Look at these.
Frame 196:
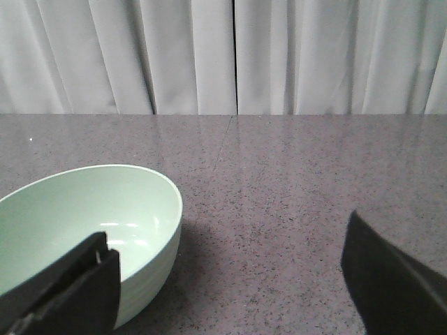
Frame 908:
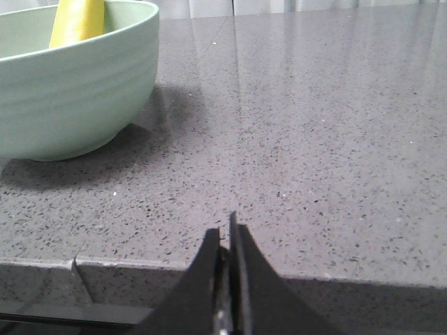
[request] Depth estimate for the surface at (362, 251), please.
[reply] Approximately 7.0 in.
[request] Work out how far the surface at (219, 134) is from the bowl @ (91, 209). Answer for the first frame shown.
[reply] Approximately 13.2 in.
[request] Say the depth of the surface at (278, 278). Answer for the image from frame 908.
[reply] Approximately 3.2 in.
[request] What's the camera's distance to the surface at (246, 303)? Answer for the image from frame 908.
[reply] Approximately 2.8 in.
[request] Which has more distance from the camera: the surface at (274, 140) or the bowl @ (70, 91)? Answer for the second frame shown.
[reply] The surface at (274, 140).
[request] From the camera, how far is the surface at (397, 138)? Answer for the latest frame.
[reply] Approximately 10.5 in.
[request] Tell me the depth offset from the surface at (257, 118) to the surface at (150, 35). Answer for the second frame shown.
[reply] Approximately -2.6 in.
